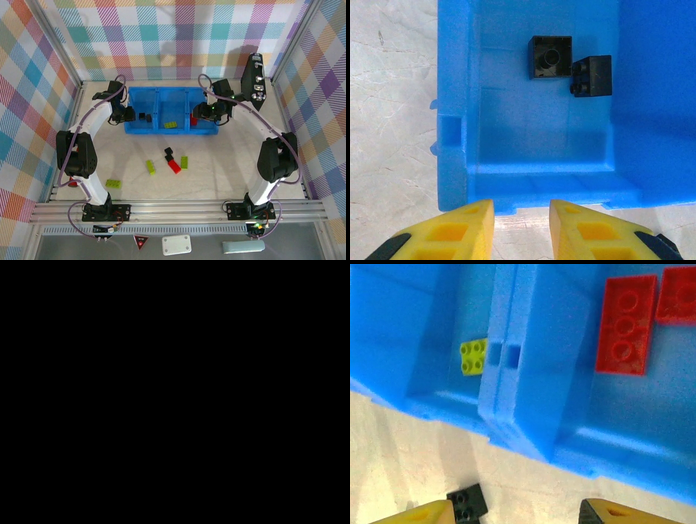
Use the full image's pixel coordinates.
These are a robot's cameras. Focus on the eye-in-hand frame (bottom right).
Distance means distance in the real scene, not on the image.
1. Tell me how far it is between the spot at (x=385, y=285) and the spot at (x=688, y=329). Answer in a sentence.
The spot at (x=385, y=285) and the spot at (x=688, y=329) sit about 23.1 centimetres from each other.
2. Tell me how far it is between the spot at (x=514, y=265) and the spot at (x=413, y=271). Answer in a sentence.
The spot at (x=514, y=265) and the spot at (x=413, y=271) sit about 15.4 centimetres from each other.
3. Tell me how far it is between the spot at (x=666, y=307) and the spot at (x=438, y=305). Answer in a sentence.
The spot at (x=666, y=307) and the spot at (x=438, y=305) sit about 20.0 centimetres from each other.
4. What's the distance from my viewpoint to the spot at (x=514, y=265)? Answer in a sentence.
The spot at (x=514, y=265) sits 14.2 centimetres from the camera.
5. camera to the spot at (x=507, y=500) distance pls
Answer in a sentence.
The spot at (x=507, y=500) has a depth from the camera of 28.0 centimetres.
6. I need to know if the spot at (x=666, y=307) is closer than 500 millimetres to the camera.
yes
